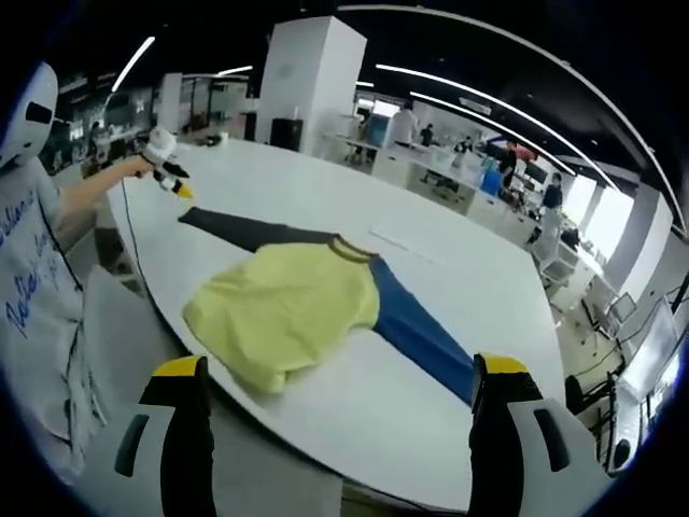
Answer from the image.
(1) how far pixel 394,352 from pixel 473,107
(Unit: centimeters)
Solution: 651 centimetres or so.
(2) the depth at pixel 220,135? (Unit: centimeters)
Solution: About 137 centimetres.
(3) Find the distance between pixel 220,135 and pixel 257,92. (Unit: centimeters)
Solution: I get 204 centimetres.
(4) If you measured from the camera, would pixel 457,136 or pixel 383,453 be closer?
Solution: Pixel 383,453 is closer.
